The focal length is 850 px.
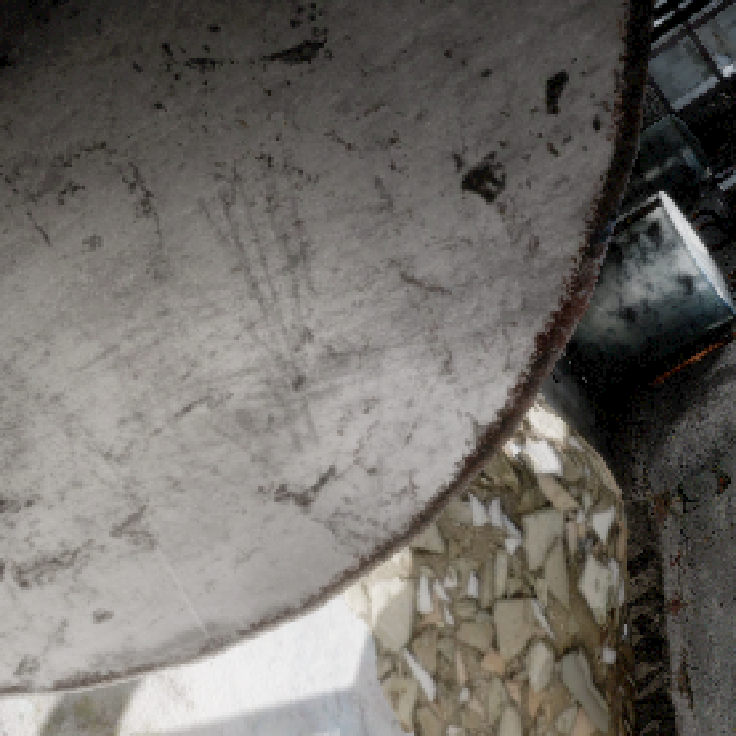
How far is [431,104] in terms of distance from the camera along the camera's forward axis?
159cm

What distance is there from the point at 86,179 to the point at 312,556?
3.33ft

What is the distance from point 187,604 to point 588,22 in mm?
1708

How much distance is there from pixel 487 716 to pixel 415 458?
460cm

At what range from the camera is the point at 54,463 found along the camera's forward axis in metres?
2.23

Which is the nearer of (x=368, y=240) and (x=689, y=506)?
(x=368, y=240)

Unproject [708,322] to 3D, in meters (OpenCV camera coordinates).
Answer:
(4.44, -0.55, 10.66)

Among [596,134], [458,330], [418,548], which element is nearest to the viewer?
[596,134]

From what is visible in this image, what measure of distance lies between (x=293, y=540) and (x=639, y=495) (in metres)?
8.45

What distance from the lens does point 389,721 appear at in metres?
5.42

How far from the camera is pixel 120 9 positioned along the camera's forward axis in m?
1.63

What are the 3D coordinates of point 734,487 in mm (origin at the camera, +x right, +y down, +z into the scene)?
(3859, 1271, 8809)

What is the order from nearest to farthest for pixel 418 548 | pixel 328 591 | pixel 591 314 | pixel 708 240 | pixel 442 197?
pixel 442 197 < pixel 328 591 < pixel 418 548 < pixel 591 314 < pixel 708 240

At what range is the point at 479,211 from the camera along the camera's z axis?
1682mm

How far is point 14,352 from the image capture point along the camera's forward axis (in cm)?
209

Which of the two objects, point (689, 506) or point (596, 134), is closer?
point (596, 134)

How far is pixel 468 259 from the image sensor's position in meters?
1.74

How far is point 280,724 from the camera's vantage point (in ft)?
15.8

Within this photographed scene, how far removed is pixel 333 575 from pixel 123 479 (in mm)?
536

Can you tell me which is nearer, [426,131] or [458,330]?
[426,131]

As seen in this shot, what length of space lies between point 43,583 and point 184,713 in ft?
7.35

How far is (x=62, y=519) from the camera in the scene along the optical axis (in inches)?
90.9

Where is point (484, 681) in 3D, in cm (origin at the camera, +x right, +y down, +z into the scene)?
(84, 203, 616)
